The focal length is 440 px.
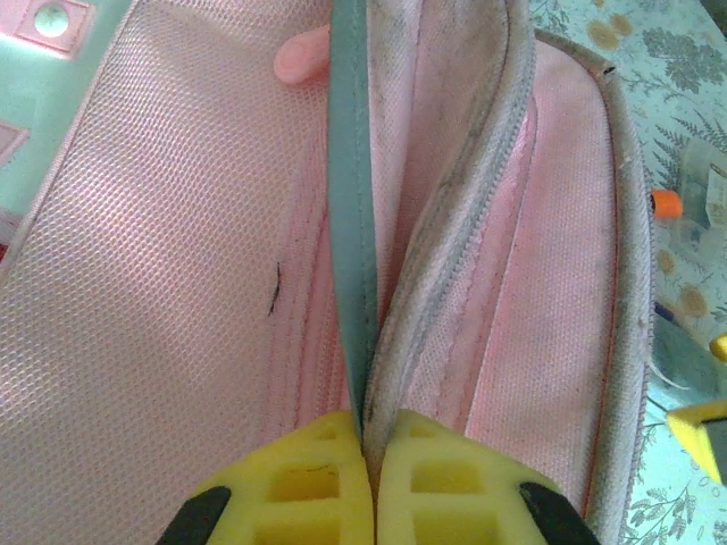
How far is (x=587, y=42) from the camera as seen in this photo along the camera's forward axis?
0.444m

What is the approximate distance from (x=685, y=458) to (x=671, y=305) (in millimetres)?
116

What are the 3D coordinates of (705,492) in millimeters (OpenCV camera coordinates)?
(236, 153, 306)

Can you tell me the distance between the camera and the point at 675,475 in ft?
0.994

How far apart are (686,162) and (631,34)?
0.524ft

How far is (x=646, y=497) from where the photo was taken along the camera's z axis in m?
0.290

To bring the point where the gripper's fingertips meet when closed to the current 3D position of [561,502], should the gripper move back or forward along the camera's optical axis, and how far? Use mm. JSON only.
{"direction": "back", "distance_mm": 35}

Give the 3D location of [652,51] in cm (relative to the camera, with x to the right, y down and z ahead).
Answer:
(31.0, -24.1, 47.5)

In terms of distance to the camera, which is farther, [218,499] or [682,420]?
[682,420]

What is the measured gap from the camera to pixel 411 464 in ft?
0.231

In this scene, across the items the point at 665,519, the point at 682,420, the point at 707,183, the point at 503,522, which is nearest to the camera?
the point at 503,522

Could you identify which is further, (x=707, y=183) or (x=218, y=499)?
(x=707, y=183)

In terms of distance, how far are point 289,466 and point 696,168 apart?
1.670ft

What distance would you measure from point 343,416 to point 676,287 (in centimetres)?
38.3

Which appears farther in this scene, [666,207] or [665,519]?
[666,207]

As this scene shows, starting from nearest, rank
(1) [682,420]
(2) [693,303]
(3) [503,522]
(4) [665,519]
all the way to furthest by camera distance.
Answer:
(3) [503,522]
(1) [682,420]
(4) [665,519]
(2) [693,303]

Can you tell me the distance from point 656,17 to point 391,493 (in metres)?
0.636

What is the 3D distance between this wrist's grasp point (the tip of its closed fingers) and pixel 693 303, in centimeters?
38.3

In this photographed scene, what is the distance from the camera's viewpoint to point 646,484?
29.4cm

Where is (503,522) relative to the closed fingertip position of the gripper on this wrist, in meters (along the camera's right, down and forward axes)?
(0.016, -0.003, -0.038)

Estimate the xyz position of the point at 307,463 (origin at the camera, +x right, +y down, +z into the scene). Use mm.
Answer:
(-10, 31, 72)

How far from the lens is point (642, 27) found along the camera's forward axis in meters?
0.485

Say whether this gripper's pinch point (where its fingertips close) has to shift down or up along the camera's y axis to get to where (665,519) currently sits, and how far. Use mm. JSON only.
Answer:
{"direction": "down", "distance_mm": 128}

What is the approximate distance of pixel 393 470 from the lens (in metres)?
0.067

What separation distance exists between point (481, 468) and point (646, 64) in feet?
1.791

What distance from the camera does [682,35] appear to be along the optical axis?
506 millimetres

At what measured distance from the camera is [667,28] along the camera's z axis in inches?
19.71
